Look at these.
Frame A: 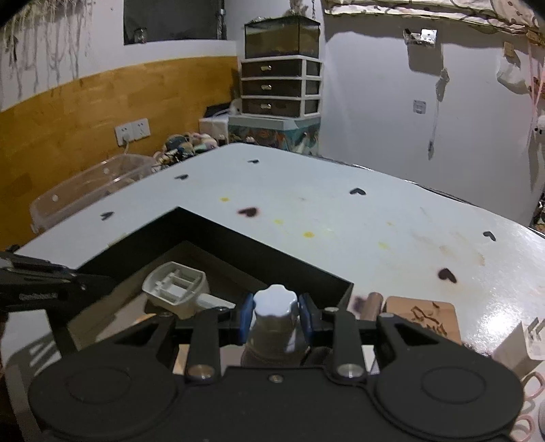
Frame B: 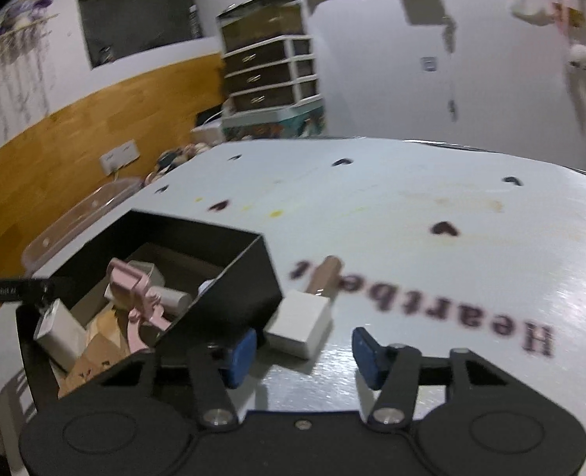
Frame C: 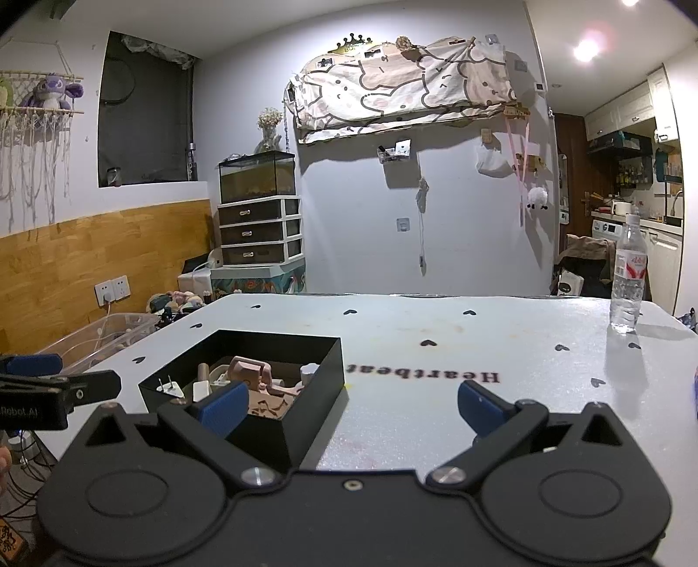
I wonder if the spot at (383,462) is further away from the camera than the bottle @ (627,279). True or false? False
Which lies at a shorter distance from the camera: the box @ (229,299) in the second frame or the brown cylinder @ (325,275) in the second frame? The box
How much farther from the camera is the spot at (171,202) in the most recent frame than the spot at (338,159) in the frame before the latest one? 34.5in
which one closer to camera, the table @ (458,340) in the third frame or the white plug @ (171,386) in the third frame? The white plug
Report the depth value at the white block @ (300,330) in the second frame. Approx. 6.8in
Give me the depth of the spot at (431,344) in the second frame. Approx. 6.4in
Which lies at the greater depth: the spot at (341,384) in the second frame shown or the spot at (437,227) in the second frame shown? The spot at (437,227) in the second frame shown
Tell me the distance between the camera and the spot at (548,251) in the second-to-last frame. Approx. 7.7in
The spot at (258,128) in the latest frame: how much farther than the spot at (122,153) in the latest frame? Approx. 12.9in
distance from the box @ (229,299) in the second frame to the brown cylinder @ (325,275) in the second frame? Approx. 3.3in
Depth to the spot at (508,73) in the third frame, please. Approx. 38.9in
